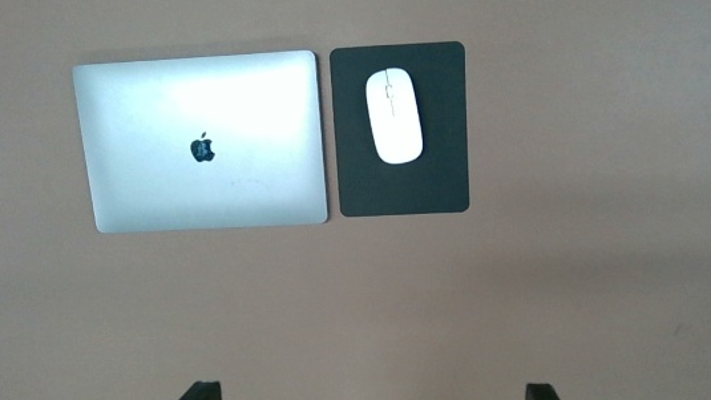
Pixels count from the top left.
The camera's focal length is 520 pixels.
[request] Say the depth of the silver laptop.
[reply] 0.639 m
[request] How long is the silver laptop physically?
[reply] 0.302 m
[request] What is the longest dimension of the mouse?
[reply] 0.112 m
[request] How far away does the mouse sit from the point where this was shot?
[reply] 0.611 m
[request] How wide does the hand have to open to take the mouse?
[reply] 0.059 m
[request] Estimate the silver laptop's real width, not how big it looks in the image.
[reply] 0.209 m
